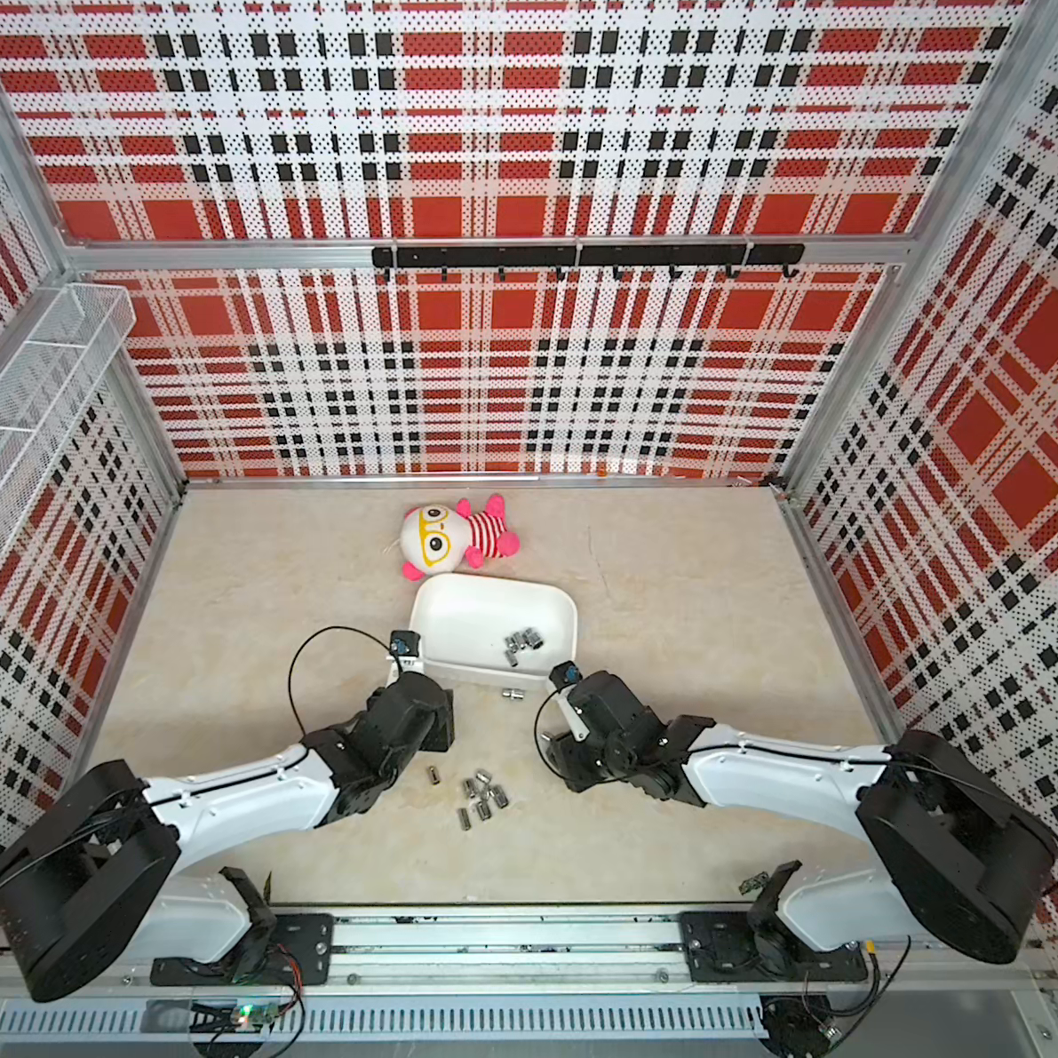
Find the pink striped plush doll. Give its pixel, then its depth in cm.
(435, 538), 105.3 cm
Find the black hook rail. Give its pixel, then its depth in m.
(441, 258), 0.898 m
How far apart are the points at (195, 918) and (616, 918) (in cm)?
49.0
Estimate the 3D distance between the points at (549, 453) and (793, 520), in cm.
47.1
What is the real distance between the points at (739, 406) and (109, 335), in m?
1.01
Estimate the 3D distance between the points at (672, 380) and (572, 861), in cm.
78.6
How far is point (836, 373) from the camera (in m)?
1.09
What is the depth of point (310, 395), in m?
1.15
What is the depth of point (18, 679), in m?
0.83
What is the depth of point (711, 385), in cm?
113.5
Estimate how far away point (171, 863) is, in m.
0.44
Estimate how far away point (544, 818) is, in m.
0.85
